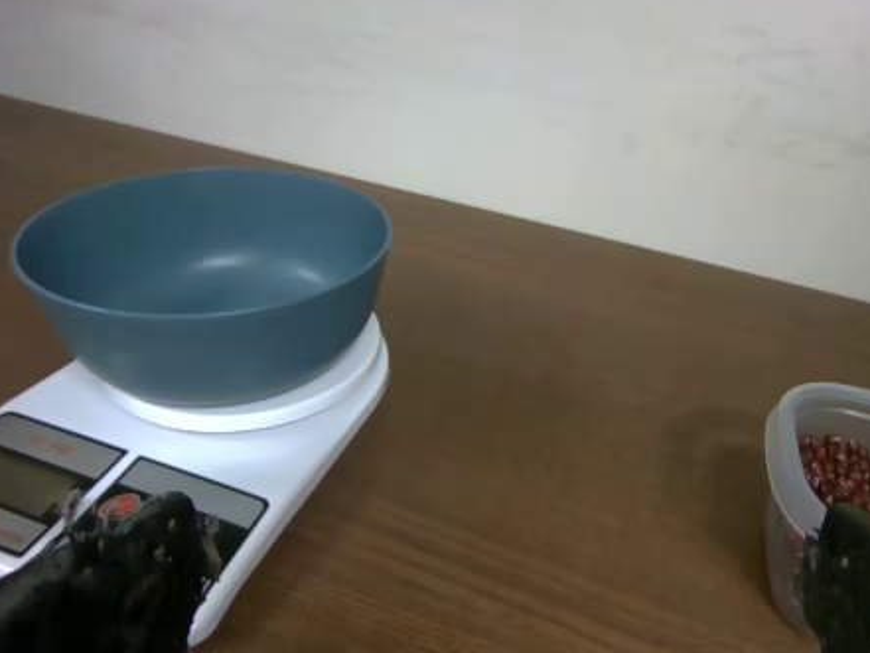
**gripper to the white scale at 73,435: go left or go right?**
left

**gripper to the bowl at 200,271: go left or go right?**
left

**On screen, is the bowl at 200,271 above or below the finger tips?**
above

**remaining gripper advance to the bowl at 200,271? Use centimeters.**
27.9 cm

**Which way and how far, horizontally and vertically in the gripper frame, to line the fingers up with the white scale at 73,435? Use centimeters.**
left: 20.4 cm; down: 10.9 cm

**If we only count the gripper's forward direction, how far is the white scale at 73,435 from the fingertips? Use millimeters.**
167 mm

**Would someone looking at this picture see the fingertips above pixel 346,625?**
yes

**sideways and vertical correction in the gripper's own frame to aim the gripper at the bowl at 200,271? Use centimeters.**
left: 18.9 cm; down: 7.3 cm

